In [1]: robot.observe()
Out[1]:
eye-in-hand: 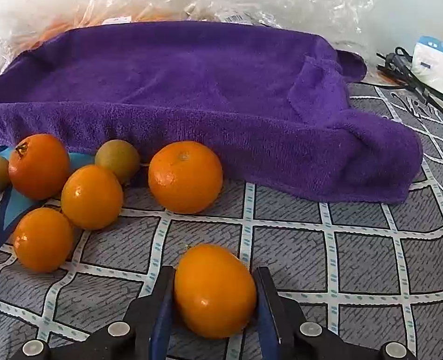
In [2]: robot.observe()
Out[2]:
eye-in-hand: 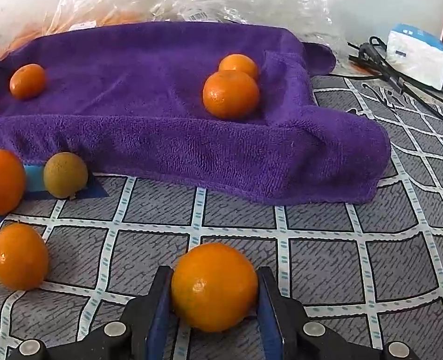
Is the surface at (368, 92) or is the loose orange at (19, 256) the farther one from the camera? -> The surface at (368, 92).
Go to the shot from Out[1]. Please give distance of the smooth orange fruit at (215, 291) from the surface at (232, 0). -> 38.0 centimeters.
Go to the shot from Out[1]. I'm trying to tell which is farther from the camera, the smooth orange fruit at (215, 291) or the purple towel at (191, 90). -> The purple towel.
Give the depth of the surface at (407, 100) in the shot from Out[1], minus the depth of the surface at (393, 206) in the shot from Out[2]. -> 10.8 centimeters.
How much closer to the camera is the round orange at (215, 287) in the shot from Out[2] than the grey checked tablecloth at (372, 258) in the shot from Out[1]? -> 3.4 centimeters.
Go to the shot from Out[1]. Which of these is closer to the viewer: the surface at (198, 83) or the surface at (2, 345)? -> The surface at (2, 345).
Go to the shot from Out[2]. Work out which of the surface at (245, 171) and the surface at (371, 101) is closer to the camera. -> The surface at (245, 171).
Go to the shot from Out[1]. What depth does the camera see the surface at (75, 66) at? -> 29.6 centimeters.
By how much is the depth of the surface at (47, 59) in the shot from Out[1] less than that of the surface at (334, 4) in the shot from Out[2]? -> 4.7 centimeters.
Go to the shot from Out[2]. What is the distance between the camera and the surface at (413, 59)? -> 29.4 centimeters.
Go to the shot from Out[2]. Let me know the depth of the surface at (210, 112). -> 19.7 centimeters.
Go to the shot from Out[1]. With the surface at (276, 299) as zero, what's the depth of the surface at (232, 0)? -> 25.3 centimeters.
